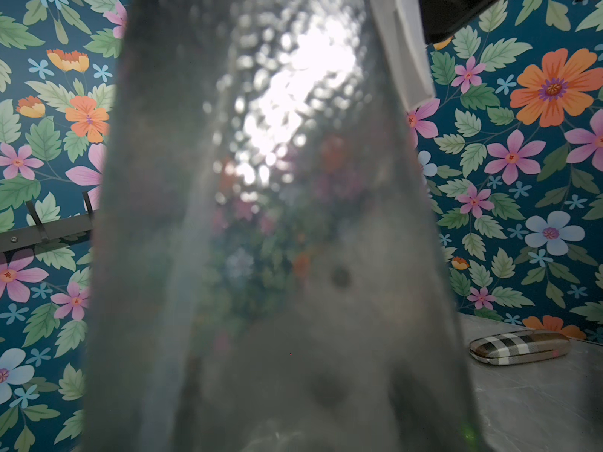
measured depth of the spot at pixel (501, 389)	42 centimeters
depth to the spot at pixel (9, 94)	42 centimeters
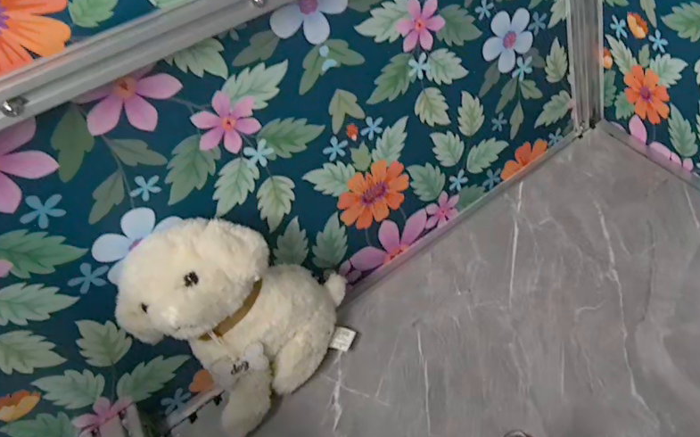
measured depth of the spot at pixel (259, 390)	72 centimeters
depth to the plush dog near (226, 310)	68 centimeters
